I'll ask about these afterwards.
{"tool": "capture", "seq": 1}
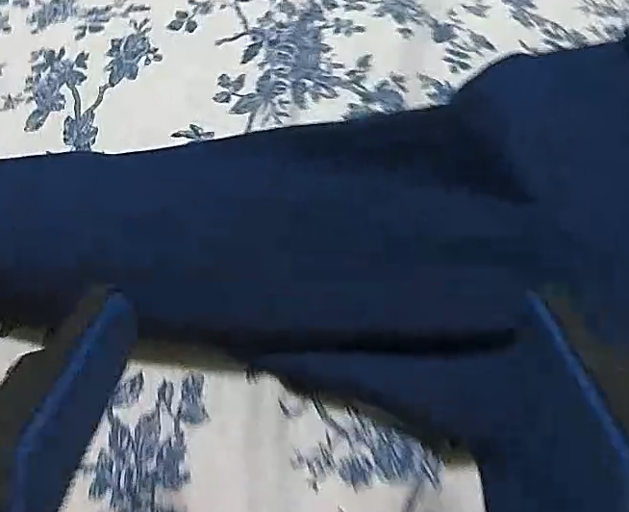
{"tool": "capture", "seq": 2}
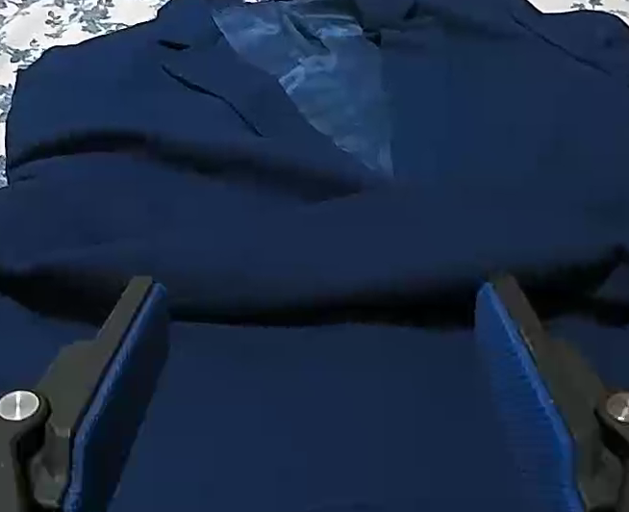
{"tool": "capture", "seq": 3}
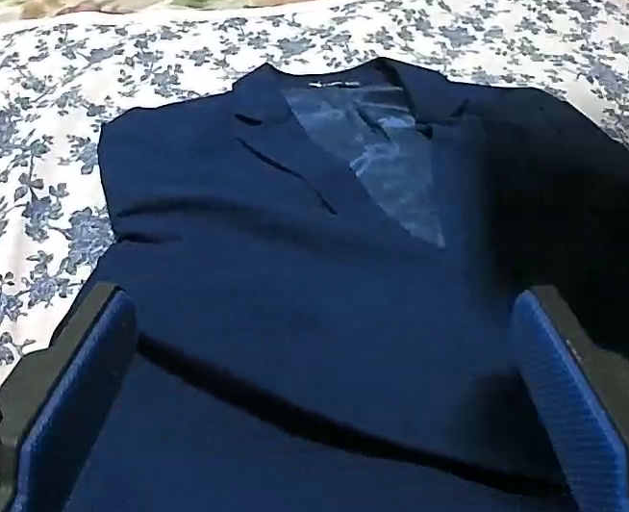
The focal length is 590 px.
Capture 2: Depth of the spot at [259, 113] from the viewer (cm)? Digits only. 37.2
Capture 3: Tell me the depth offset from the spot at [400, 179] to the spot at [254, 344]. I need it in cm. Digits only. -16.1
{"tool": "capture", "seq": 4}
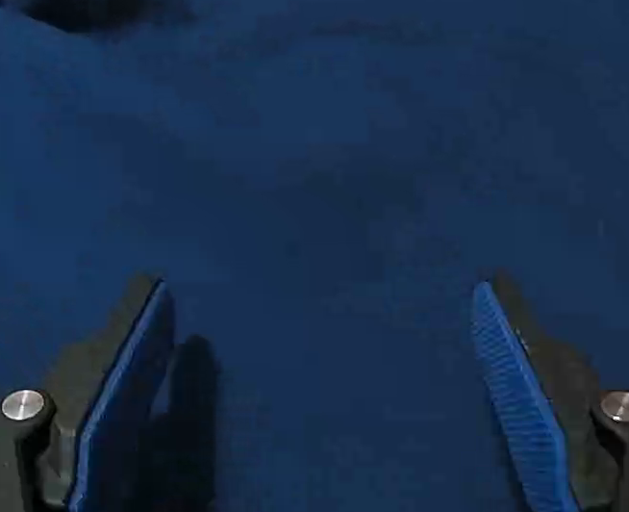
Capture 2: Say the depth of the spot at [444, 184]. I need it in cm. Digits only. 32.5
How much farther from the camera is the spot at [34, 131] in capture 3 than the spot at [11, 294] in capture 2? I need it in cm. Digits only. 19.0
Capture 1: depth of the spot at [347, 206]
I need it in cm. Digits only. 20.2
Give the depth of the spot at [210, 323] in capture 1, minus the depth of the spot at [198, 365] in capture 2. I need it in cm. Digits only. -5.7
